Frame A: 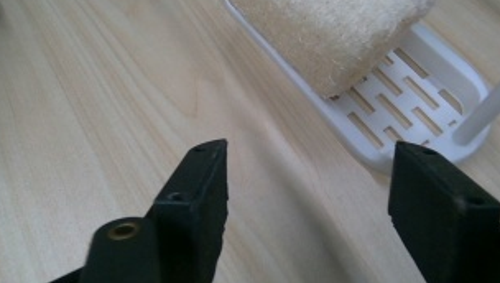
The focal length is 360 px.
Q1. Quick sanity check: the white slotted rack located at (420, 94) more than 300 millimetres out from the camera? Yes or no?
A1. no

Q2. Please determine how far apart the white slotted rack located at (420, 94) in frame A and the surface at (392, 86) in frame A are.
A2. 14 millimetres

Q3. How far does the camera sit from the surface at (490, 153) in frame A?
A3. 157 millimetres

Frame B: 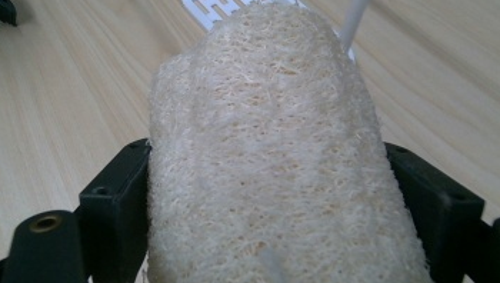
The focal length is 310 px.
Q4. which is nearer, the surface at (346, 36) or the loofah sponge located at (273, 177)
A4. the loofah sponge located at (273, 177)

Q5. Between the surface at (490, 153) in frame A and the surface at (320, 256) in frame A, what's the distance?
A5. 93 millimetres

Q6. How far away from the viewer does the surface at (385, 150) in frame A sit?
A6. 157 millimetres

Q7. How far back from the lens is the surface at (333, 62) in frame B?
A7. 80 millimetres

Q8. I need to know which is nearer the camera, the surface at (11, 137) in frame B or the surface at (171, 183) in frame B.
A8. the surface at (171, 183) in frame B

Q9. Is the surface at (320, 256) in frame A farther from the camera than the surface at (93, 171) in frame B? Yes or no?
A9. no

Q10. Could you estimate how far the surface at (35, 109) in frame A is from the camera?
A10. 187 millimetres

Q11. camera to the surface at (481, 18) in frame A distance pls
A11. 191 millimetres

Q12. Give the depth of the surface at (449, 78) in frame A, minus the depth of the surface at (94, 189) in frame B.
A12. 100 millimetres

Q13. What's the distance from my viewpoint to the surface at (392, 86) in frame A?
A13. 174 millimetres

